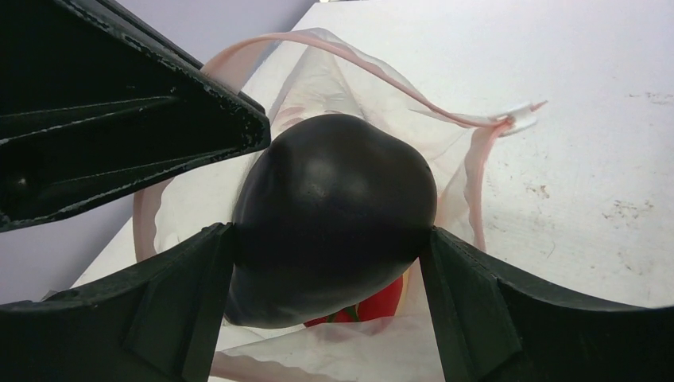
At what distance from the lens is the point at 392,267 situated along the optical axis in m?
0.124

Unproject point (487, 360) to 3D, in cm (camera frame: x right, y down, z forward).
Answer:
(3.8, 4.2, 8.5)

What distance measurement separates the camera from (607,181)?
0.317m

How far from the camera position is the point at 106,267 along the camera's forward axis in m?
0.492

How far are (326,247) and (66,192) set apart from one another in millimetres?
78

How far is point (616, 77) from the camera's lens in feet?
1.238

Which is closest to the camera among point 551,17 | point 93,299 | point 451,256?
point 93,299

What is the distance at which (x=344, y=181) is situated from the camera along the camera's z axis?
4.54 inches

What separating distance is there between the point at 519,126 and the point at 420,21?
28.7 cm

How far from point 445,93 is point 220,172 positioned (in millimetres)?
343

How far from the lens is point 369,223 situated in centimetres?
11.5

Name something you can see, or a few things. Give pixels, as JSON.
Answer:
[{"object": "red tomato", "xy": [373, 306]}]

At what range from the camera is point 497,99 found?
1.372 feet

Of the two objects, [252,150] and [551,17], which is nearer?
[252,150]

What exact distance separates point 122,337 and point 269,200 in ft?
0.205

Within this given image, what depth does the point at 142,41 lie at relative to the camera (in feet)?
0.298

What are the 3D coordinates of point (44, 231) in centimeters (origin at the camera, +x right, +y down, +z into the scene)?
(-41.2, 5.8, 48.3)

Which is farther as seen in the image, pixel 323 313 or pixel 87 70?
pixel 323 313
